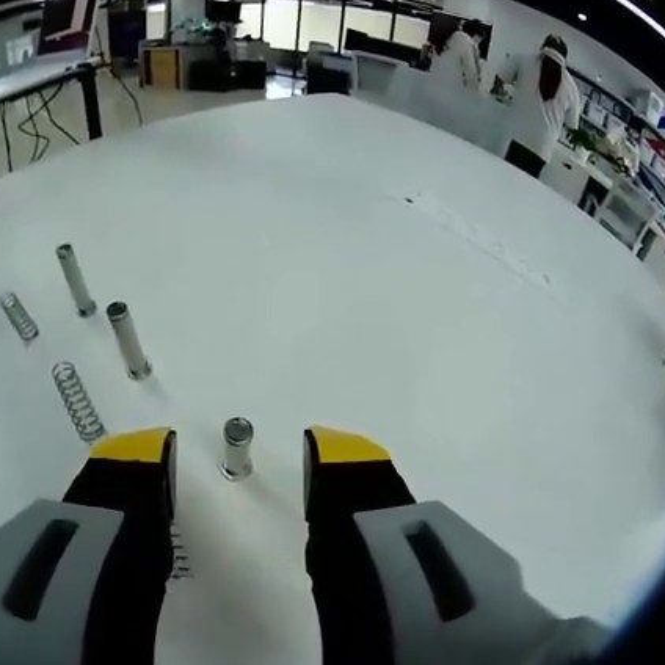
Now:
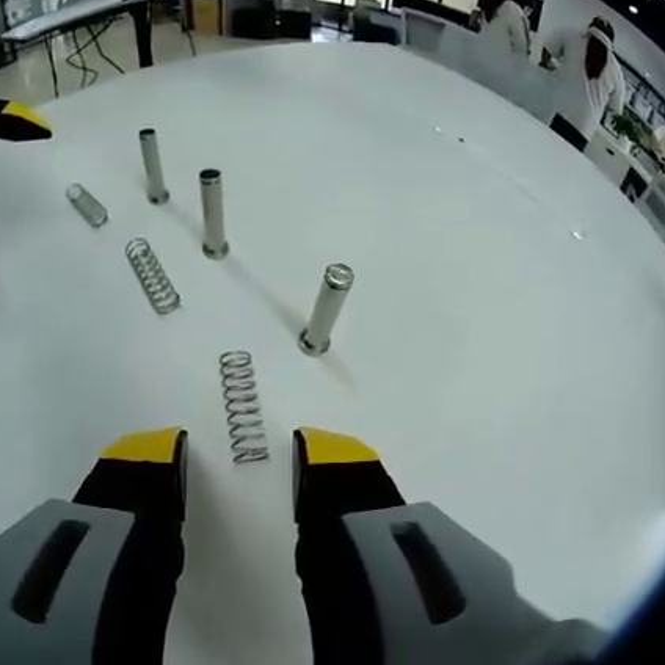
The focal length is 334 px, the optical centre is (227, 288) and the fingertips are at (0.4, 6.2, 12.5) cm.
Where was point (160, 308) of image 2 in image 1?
[86, 434]
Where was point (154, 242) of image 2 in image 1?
[79, 364]
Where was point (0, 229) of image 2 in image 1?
out of view
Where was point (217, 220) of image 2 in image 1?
[133, 347]
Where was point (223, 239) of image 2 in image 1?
[143, 361]
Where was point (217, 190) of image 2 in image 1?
[128, 323]
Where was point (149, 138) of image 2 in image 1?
[67, 255]
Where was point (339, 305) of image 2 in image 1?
[246, 449]
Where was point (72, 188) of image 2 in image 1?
[6, 297]
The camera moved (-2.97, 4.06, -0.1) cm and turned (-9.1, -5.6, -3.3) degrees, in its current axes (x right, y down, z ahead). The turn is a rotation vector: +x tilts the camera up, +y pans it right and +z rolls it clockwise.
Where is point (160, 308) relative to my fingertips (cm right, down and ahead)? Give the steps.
Match in image 1: (86, 434)
Lens distortion: too large to triangulate
Depth by eye ≈ 18.2 cm
Right of the camera = (x - centre x) × depth / focal length = (160 - 227) × 18.2 / 334 = -3.7 cm
Down from the camera = (y - centre y) × depth / focal length = (308 - 288) × 18.2 / 334 = 1.1 cm
Offset = (right, down, depth) - fingertips = (-3.7, 1.1, 18.2) - (0.4, 6.2, 12.5) = (-4.1, -5.1, 5.7) cm
Between the fingers? no
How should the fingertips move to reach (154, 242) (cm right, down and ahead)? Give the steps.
Match in image 1: (79, 364)
Lens distortion: too large to triangulate
Depth by eye ≈ 21.7 cm
Right of the camera ≈ -4.9 cm
Down from the camera ≈ -3.1 cm
Offset = (right, down, depth) - fingertips = (-4.9, -3.1, 21.7) - (0.4, 6.2, 12.5) = (-5.3, -9.3, 9.2) cm
Between the fingers? no
